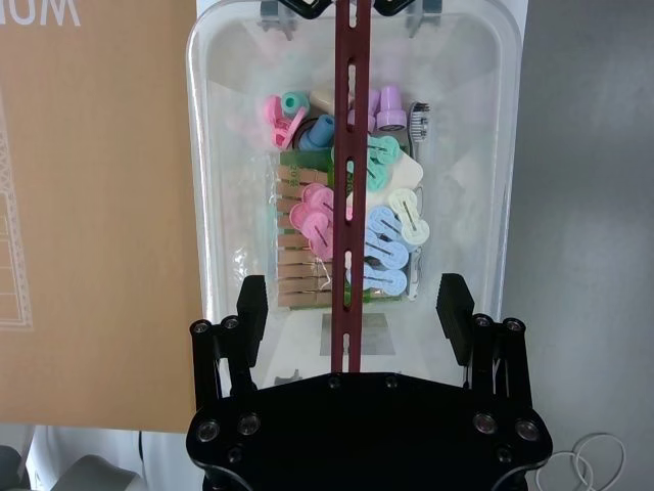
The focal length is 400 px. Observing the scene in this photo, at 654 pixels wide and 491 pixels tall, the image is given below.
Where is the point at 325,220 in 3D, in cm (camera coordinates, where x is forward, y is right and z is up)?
(32.5, 0.0, 2.0)

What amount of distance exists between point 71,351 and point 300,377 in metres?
0.354

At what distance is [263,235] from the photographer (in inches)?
14.76

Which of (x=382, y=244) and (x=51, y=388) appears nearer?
(x=382, y=244)

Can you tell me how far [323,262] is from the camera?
352 mm

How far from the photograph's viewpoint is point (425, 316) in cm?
38.4

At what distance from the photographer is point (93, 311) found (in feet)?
1.547

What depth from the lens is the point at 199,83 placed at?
0.232 meters

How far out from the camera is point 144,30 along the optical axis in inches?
15.81

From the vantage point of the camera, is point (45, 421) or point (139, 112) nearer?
point (139, 112)

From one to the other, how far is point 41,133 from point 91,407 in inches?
13.21

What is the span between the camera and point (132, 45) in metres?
0.405

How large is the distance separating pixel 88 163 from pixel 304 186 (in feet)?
0.854

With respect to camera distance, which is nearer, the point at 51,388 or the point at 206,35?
the point at 206,35

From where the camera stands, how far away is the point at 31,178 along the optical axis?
43.8 cm

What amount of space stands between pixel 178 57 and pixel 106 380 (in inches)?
15.28

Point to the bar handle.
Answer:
[352,152]

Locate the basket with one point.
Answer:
(235, 152)

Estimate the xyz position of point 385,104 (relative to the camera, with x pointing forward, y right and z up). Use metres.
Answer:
(0.333, 0.051, 0.117)
